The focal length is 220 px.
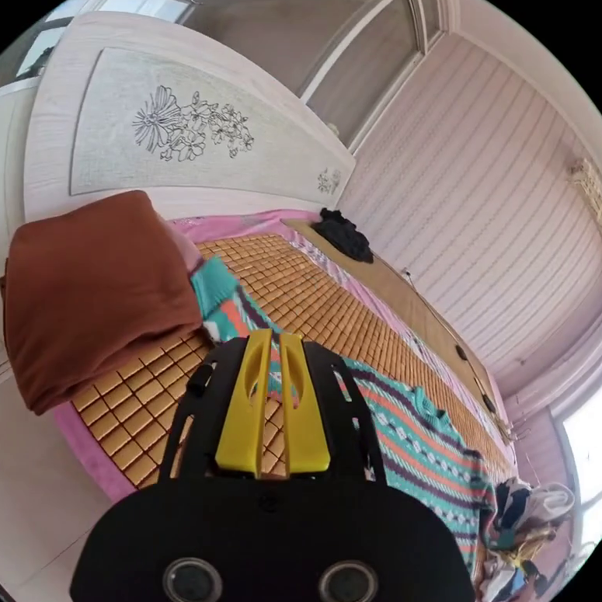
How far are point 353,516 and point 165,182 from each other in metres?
0.689

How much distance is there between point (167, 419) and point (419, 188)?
1.834 meters

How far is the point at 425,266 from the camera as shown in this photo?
1695 millimetres

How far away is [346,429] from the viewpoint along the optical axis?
2.64 inches

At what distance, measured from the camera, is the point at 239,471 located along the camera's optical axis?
52mm

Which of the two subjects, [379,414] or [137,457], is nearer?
[137,457]

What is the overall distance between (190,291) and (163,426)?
199 mm

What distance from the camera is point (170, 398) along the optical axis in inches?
10.07

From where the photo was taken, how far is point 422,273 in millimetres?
1727

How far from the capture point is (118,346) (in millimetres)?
202

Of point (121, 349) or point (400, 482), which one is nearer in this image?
point (121, 349)

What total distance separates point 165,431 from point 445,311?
2.144 meters

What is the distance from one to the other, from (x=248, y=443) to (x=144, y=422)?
26.5cm

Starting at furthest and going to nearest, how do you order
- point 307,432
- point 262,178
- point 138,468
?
point 262,178
point 138,468
point 307,432

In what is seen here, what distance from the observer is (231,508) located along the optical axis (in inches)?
1.42

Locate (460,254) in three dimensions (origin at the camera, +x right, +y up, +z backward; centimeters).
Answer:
(129.3, 41.2, -153.4)

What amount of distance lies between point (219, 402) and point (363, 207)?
1802 millimetres

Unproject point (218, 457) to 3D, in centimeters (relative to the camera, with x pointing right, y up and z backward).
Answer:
(-2.5, -4.8, -5.3)

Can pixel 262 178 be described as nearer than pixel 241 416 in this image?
No

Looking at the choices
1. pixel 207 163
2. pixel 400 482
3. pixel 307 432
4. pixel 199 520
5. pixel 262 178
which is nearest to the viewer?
pixel 199 520

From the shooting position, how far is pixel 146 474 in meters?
0.166

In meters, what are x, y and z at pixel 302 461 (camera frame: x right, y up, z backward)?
(0.002, -0.049, -0.056)

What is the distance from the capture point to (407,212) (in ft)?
4.972
